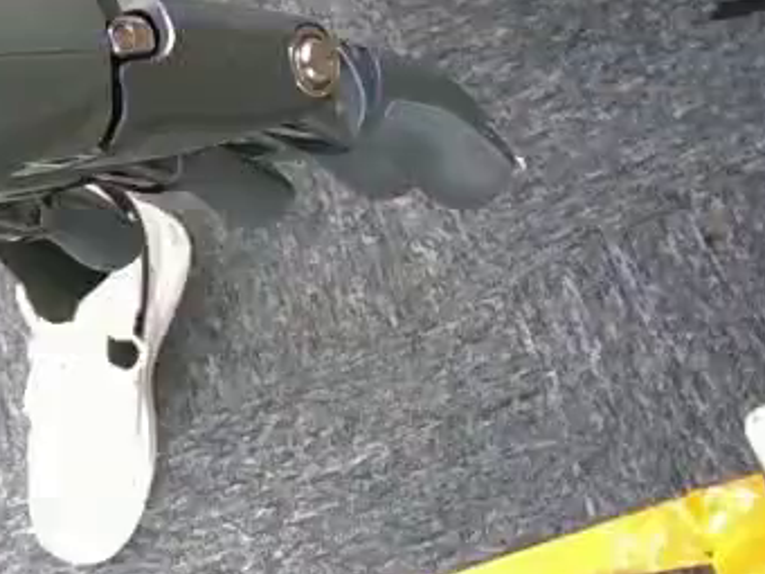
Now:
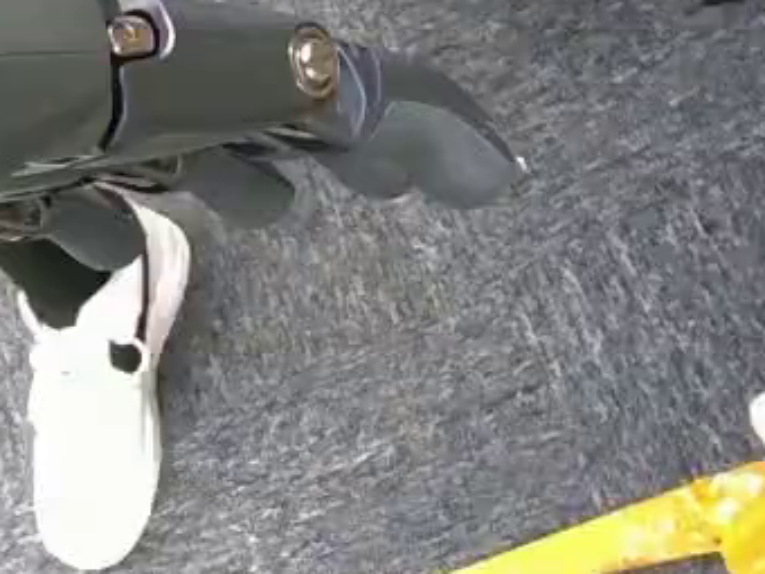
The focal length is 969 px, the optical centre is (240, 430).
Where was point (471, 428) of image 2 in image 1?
[467, 434]
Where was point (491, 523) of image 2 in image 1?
[484, 529]
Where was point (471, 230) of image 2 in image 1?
[472, 235]
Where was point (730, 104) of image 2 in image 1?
[735, 117]
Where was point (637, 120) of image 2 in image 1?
[642, 130]
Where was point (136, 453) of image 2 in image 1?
[131, 448]
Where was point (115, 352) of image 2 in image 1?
[113, 347]
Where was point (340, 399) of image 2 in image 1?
[337, 401]
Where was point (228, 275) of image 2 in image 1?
[227, 274]
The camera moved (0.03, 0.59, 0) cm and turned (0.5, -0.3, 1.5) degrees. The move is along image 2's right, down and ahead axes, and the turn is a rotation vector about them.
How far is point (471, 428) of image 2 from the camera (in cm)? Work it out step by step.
Same point in image 1: (467, 434)
Lens distortion: small
With the camera's turn undone = (467, 434) rotated by (-0.5, 0.3, -1.5) degrees = (473, 436)
Disparity in y = 436 - 428 = 8 px, too small to triangulate
Estimated depth ~ 64.0 cm
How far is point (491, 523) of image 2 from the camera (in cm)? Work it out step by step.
Same point in image 1: (484, 529)
Lens distortion: small
With the camera's turn undone = (484, 529) rotated by (-0.5, 0.3, -1.5) degrees = (492, 531)
Disparity in y = 531 - 523 = 8 px, too small to triangulate
Estimated depth ~ 62.1 cm
